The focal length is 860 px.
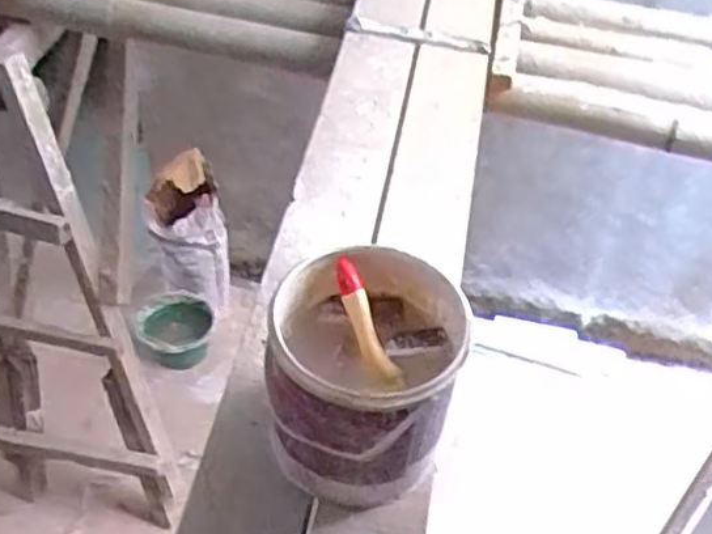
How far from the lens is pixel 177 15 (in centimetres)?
194.2

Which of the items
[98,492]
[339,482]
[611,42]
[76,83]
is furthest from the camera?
[98,492]

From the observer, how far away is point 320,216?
1.179 m

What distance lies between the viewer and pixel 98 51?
2.271 metres

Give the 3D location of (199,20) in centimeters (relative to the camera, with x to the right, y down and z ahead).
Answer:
(-33.9, -53.5, 187.2)

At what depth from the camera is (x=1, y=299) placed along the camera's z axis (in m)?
2.615

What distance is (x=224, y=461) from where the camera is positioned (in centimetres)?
88.3

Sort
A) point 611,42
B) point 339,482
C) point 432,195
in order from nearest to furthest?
point 339,482, point 432,195, point 611,42

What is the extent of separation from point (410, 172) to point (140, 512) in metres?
1.812

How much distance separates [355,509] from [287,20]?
1535mm

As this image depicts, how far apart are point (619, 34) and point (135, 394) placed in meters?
1.412

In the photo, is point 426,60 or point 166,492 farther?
point 166,492

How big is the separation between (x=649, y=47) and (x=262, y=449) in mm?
1216

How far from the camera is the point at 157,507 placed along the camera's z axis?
260.0 cm

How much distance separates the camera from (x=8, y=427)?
2.517 m

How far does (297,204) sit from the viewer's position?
1.179 metres

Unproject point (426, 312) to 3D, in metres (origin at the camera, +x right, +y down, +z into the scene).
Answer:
(0.071, 0.046, 0.867)

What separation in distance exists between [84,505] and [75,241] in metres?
1.089

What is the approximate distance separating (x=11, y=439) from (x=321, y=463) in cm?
204.6

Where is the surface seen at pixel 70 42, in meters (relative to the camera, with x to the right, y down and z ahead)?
(-0.745, -0.586, 2.262)

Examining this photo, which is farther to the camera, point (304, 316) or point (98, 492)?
point (98, 492)

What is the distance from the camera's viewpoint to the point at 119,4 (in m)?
2.076
